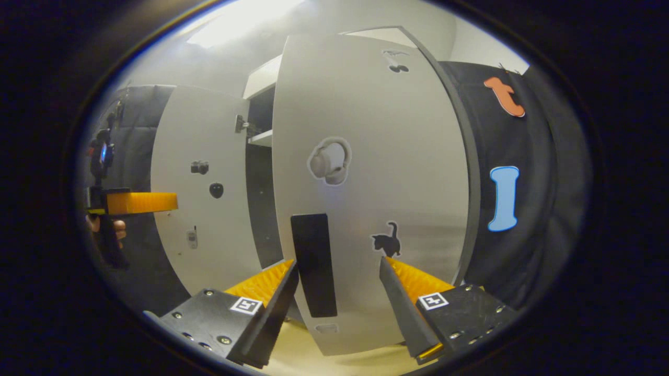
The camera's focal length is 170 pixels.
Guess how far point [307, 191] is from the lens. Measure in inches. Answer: Depth: 5.8 in.
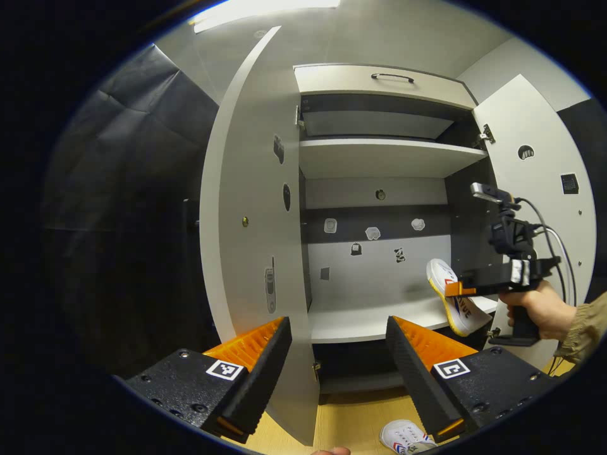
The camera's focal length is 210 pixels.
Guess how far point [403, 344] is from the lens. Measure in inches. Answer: Depth: 3.5 in.
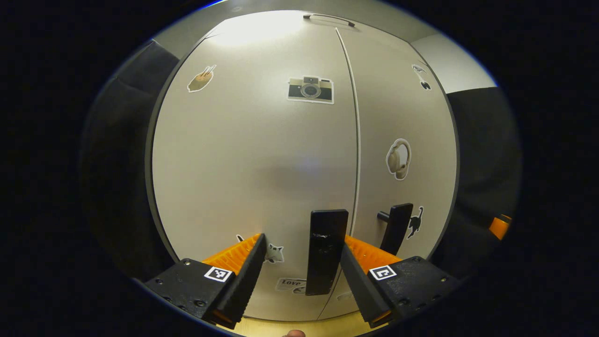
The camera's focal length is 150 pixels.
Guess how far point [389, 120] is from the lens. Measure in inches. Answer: Depth: 5.7 in.
